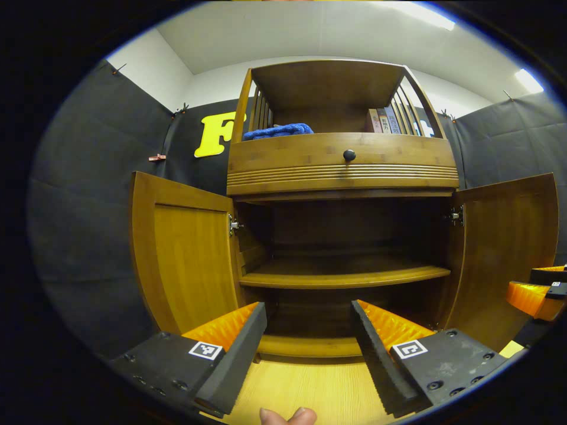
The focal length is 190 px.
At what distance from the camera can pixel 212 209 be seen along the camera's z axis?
34.4cm

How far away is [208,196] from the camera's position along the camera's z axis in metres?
0.332

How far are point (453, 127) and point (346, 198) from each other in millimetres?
1260

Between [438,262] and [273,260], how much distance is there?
1.851ft

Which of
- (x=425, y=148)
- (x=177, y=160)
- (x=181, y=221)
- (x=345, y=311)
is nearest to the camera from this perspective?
(x=181, y=221)

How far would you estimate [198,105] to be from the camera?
106.5 cm

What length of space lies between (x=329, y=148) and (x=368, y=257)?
1.457ft

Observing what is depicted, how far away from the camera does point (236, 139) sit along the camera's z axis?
0.479 m

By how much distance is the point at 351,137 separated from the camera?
38.7 cm

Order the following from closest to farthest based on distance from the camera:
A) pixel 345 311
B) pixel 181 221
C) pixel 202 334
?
1. pixel 202 334
2. pixel 181 221
3. pixel 345 311

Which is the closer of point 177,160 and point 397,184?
point 397,184

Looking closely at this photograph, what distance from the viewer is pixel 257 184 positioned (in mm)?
422

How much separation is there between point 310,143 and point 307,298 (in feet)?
2.278

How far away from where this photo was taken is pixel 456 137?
0.760 meters

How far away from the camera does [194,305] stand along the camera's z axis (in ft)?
0.793

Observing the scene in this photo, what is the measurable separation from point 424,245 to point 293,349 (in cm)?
56.2

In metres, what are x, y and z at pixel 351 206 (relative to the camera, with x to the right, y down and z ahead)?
(0.268, -0.029, 0.718)

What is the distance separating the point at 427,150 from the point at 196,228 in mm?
530

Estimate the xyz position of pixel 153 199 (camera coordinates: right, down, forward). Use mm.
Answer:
(-156, -17, 186)

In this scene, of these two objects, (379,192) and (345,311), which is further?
(345,311)

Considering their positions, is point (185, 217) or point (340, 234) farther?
point (340, 234)

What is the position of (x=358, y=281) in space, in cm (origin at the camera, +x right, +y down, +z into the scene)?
(16.4, 17.8, 37.3)

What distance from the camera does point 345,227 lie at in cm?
71.8
